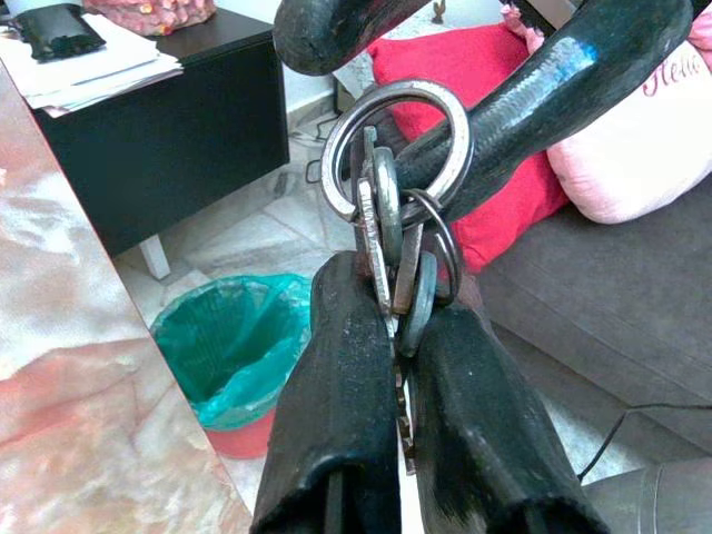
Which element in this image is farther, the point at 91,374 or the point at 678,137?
the point at 678,137

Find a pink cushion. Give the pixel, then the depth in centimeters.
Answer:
[623,145], 59.3 centimeters

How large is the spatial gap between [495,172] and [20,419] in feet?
0.826

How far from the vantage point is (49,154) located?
0.590 ft

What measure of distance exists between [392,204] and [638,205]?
680mm

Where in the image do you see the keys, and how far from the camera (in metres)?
(393, 250), 0.075 metres

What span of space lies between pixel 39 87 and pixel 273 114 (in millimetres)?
473

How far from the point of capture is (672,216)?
0.663m

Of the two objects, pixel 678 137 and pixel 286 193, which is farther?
pixel 286 193

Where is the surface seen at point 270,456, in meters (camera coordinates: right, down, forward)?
(-0.012, 0.025, 0.060)

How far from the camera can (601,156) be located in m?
0.594

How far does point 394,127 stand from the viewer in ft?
2.319

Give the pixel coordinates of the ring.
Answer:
[395, 150]

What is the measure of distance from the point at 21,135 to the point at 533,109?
0.610 feet

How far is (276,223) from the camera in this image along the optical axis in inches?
50.60

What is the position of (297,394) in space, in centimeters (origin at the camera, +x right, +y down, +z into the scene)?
(-0.8, 1.7, 6.2)

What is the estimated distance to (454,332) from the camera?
0.231 feet

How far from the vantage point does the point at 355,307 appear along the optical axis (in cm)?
7.3

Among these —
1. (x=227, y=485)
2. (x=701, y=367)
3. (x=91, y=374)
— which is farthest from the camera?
(x=701, y=367)

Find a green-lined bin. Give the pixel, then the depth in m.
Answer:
(227, 346), 0.837 m

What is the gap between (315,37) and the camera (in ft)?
0.336
